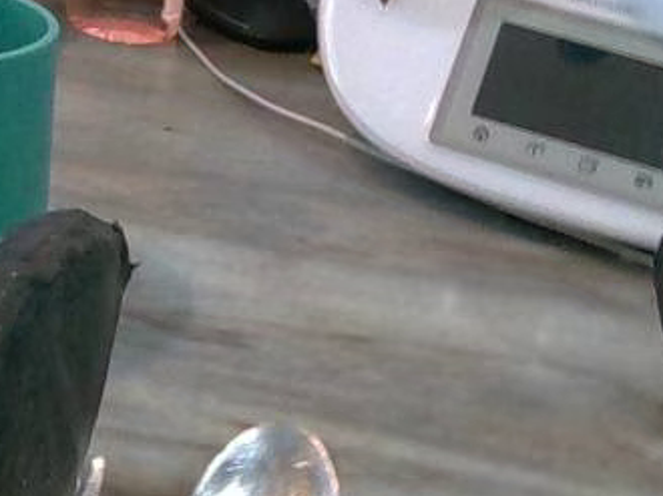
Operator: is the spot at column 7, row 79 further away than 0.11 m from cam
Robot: Yep
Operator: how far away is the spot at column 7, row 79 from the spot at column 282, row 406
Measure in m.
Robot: 0.124 m
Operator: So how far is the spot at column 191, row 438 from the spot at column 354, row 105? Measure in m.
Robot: 0.194 m
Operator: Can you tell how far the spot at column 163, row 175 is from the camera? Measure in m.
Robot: 0.360 m
